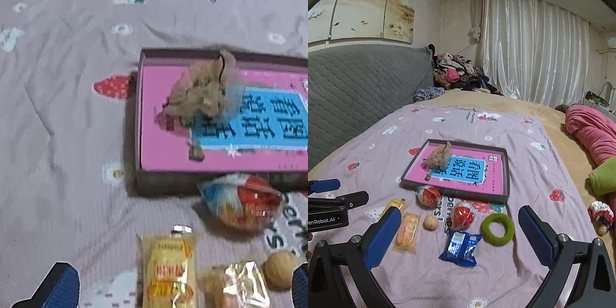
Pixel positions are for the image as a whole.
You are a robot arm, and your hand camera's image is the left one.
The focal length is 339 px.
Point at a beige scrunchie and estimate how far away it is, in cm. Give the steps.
Pixel: (205, 89)
Opposite edges: (164, 114), (242, 77)
Size in the image = √((242 - 164)² + (114 - 77)²) = 86 px
True size ≈ 10.1 cm
Depth = focal length × true size / size in the image = 339 × 10.1 / 86 = 39.8 cm
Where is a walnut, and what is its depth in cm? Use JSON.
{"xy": [278, 269], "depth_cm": 26.9}
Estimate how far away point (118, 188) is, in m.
0.337
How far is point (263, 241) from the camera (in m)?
0.313
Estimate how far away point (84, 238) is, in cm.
29.2
